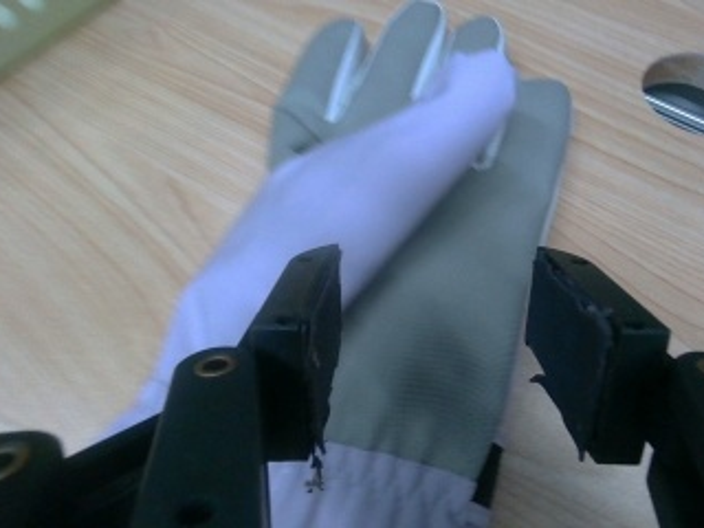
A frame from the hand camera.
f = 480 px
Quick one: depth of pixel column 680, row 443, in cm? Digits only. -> 6
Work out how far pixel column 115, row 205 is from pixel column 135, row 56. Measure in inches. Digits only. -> 3
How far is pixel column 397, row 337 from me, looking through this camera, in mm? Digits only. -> 137
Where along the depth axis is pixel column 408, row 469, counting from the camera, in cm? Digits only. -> 13
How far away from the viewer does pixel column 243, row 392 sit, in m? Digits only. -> 0.06
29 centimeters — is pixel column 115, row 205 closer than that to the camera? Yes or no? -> Yes.
